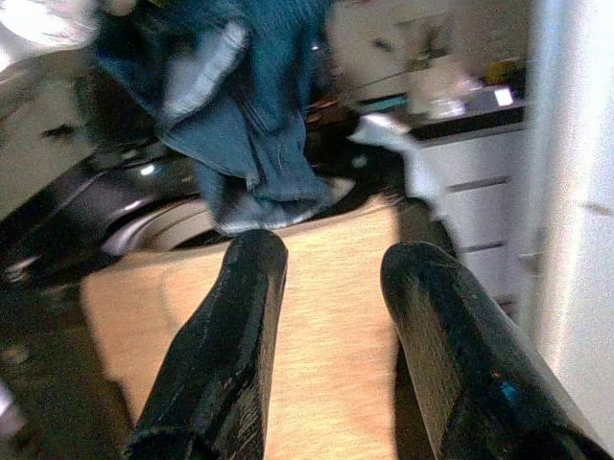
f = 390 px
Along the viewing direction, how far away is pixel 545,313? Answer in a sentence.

From where the picture was taken, pixel 545,313 is about 36 cm away.

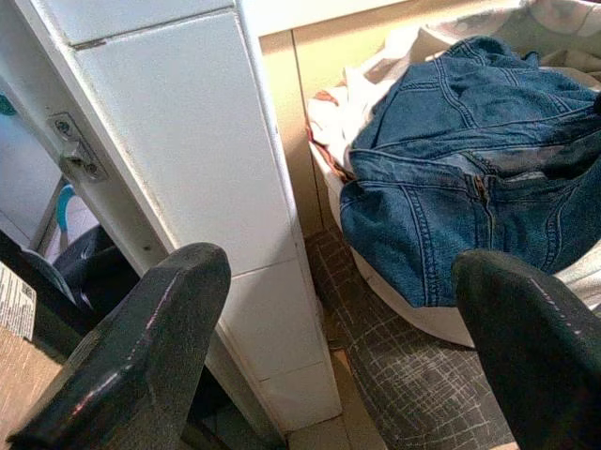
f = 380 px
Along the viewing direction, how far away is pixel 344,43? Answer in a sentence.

From where the picture was taken, pixel 344,43 is about 51 cm away.

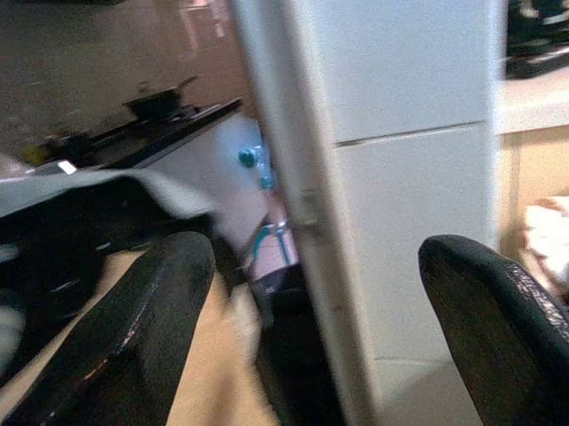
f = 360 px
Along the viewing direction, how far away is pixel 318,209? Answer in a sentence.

From where the picture was taken, pixel 318,209 is about 33 cm away.

